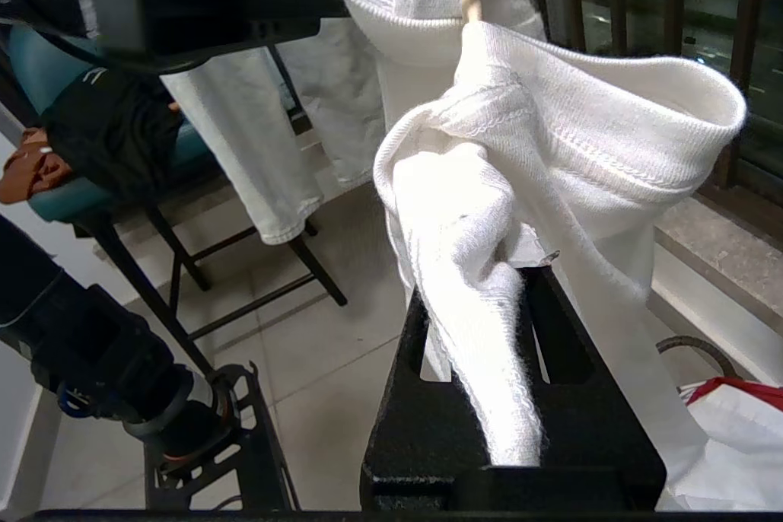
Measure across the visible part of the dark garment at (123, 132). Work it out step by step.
Physical size ≈ 19.3 cm
Opposite edges: (44, 112), (174, 145)
Size in the image = √((174 - 44)² + (145 - 112)²) = 134 px
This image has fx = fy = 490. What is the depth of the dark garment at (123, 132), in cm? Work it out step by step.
Depth = focal length × physical size / size in the image = 490 × 19.3 / 134 = 70.6 cm
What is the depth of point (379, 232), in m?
1.516
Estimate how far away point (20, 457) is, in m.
0.879
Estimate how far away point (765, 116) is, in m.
0.703
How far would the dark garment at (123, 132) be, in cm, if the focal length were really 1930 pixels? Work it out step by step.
Depth = focal length × physical size / size in the image = 1930 × 19.3 / 134 = 278.0 cm
